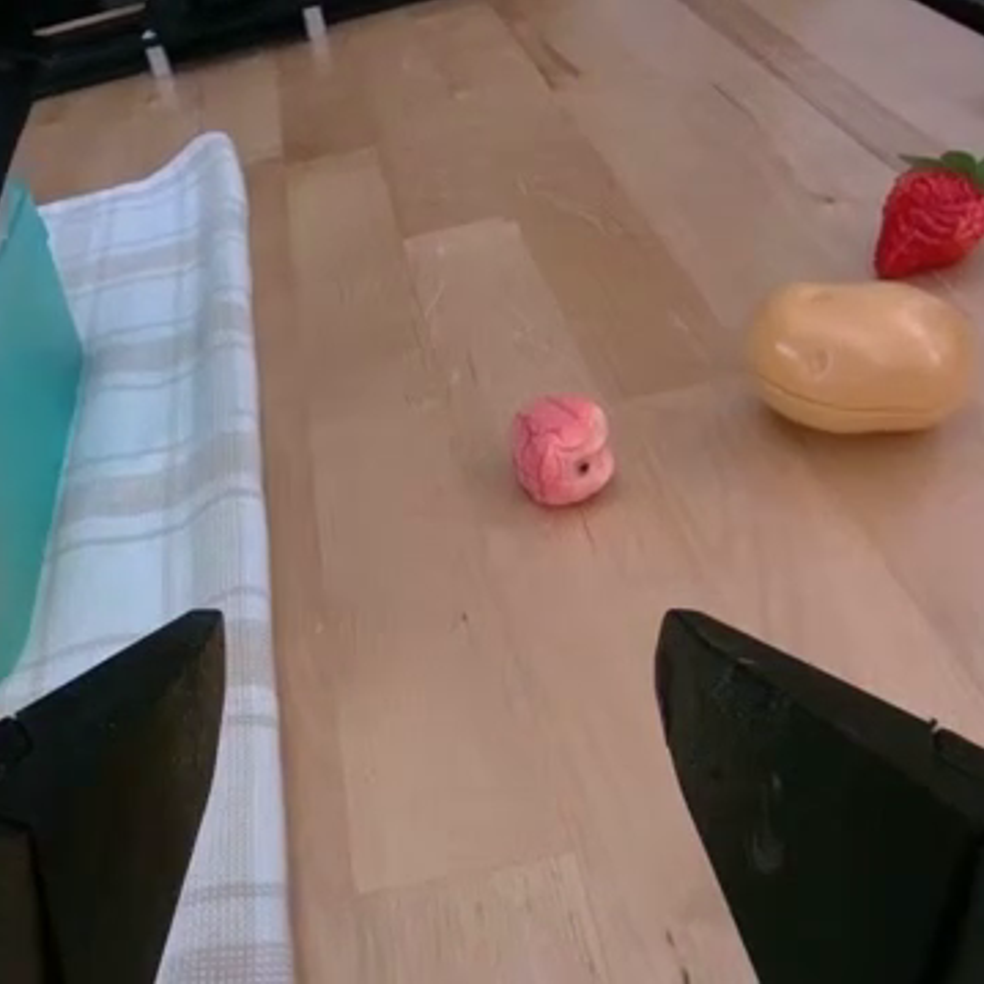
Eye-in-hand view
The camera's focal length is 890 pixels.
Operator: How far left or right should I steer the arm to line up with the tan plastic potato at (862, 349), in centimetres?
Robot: 11.5 centimetres right
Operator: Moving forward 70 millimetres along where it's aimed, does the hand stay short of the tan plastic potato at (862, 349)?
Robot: Yep
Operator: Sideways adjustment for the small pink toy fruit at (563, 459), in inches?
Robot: 1.7 inches right
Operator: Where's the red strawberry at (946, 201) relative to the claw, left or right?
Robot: Right
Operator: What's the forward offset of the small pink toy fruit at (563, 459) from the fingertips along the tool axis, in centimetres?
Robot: 13.2 centimetres
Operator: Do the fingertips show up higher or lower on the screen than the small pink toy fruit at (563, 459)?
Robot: Lower
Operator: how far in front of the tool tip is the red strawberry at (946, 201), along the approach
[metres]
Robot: 0.192 metres
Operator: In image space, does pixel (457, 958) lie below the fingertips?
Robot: Yep
